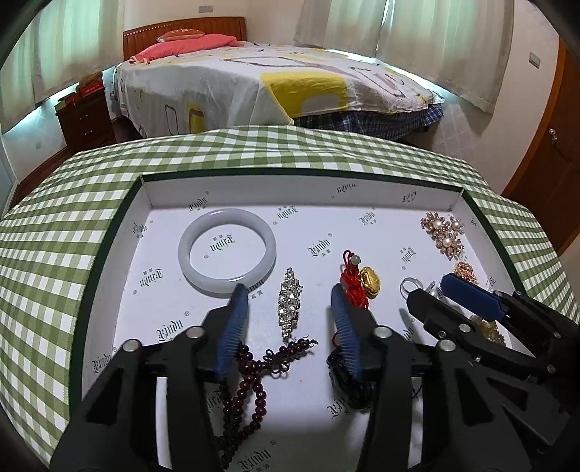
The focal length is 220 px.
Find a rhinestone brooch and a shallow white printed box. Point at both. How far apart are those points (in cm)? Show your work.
Rhinestone brooch: pixel (289, 303), depth ≈ 13.3 cm
Shallow white printed box: pixel (145, 203), depth ≈ 16.1 cm
Gap across the image ≈ 14.1 cm
Depth gap = 16.1 - 13.3 = 2.8 cm
Straight-line distance = √(gap across the image² + depth gap²) = √(14.1² + 2.8²) = 14.4 cm
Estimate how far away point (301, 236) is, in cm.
17.0
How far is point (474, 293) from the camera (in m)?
0.11
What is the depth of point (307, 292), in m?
0.14
